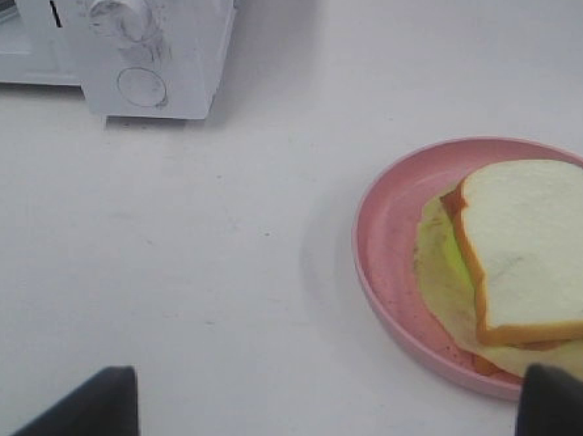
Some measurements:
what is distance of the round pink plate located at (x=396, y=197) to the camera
~0.470 m
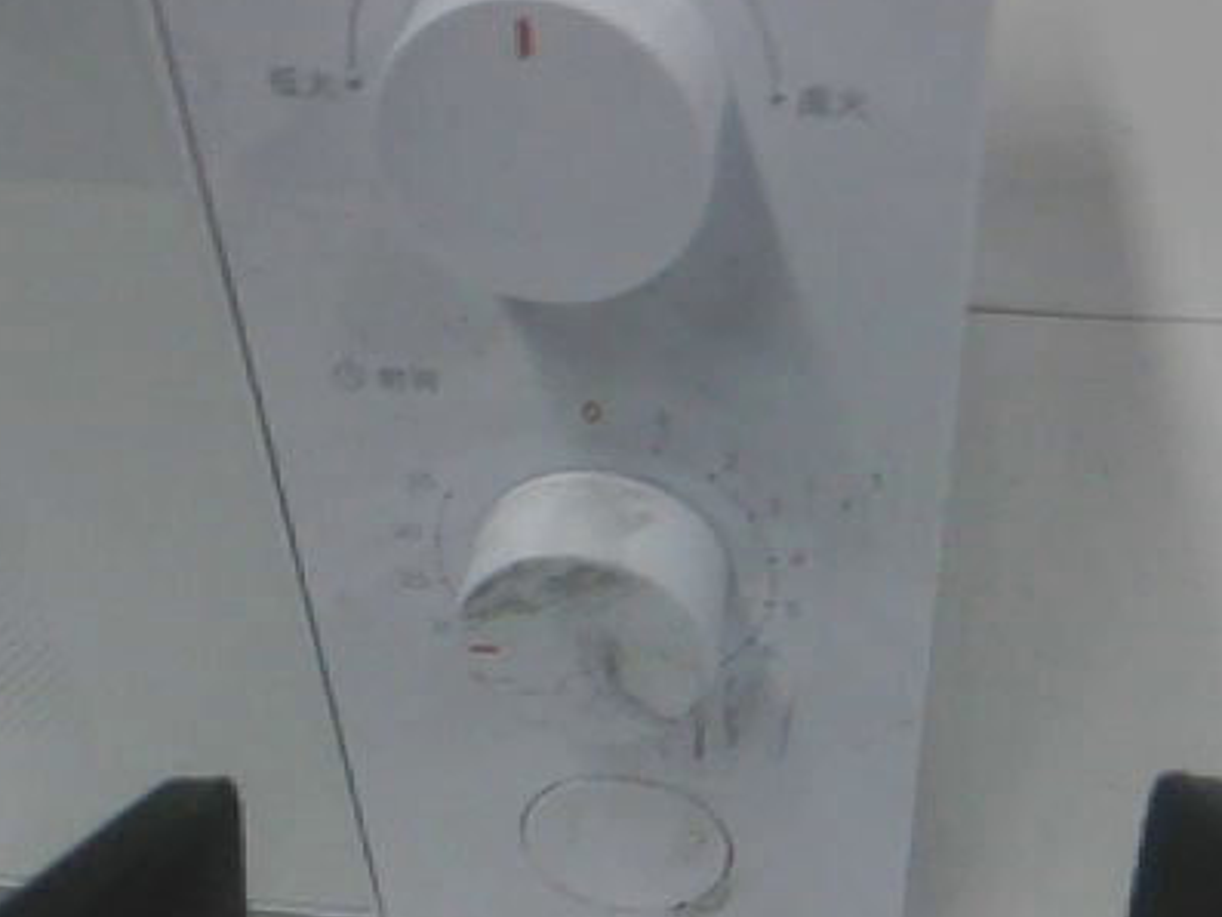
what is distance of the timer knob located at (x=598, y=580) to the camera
~0.197 m
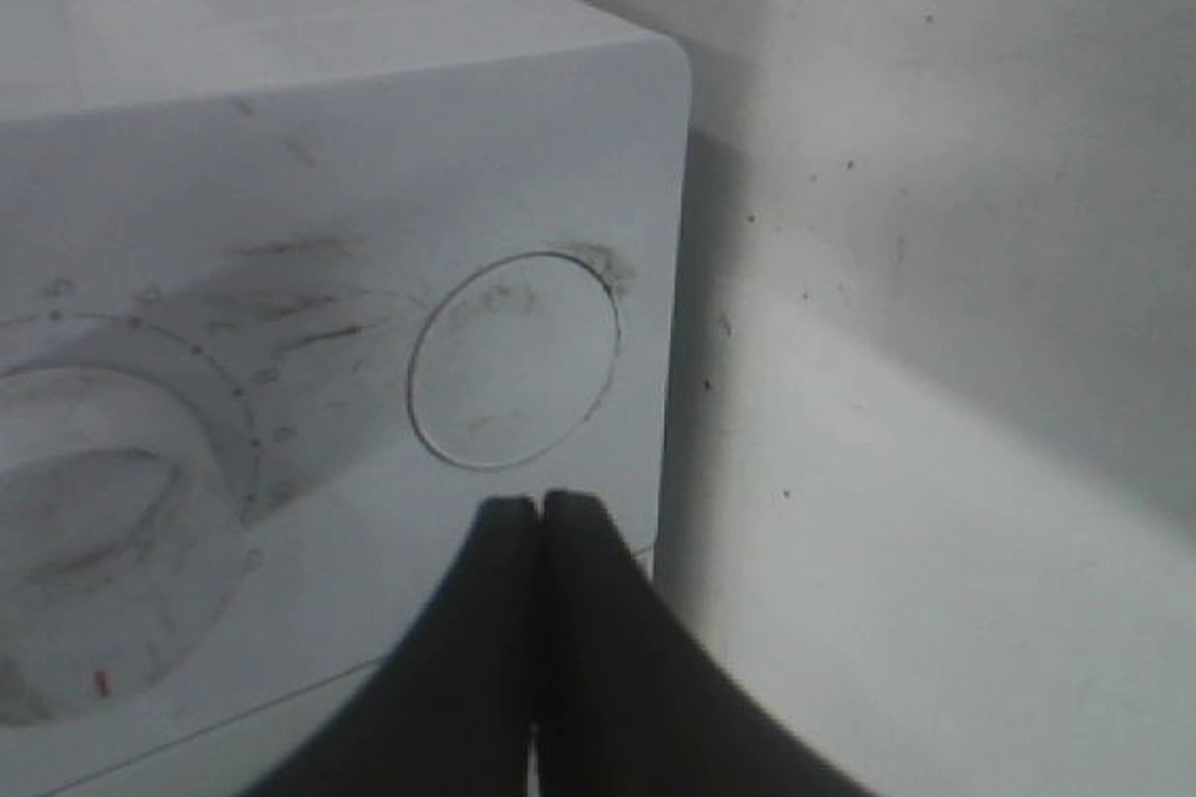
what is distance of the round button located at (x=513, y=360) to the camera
~0.153 m
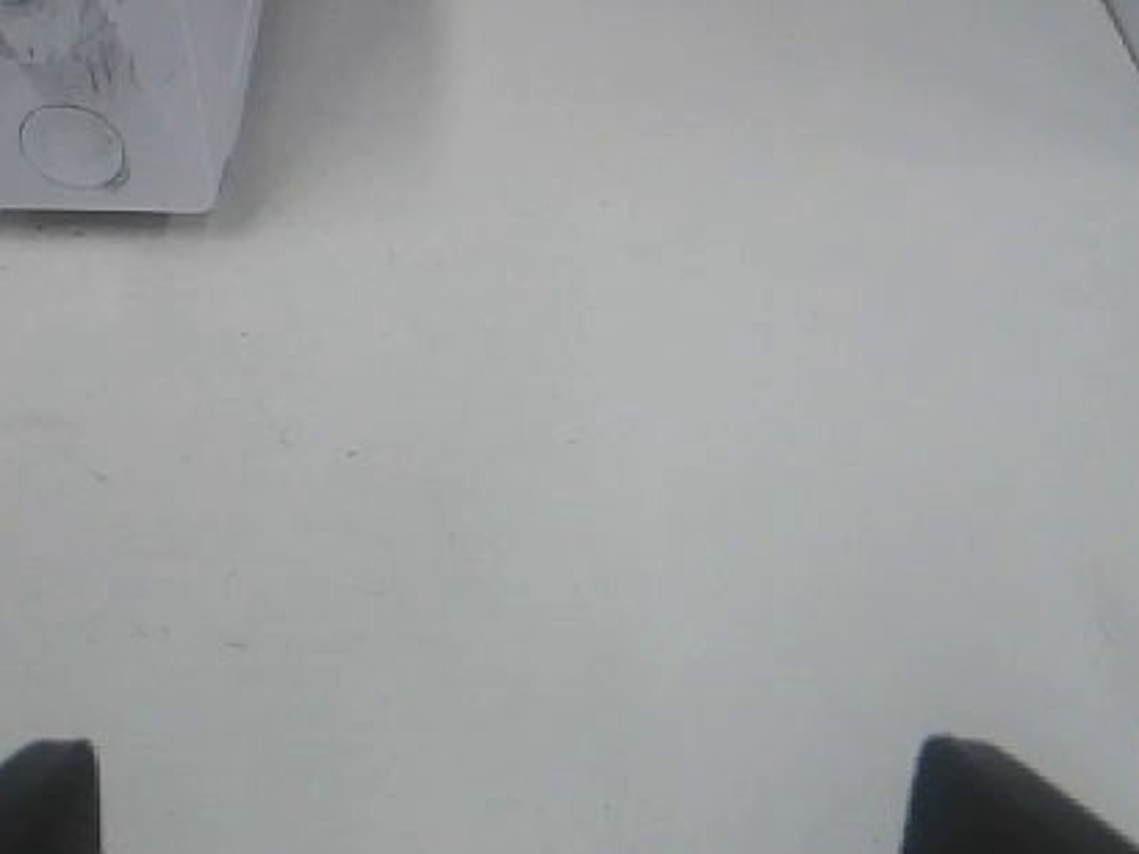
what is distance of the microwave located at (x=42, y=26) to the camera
~0.432 m
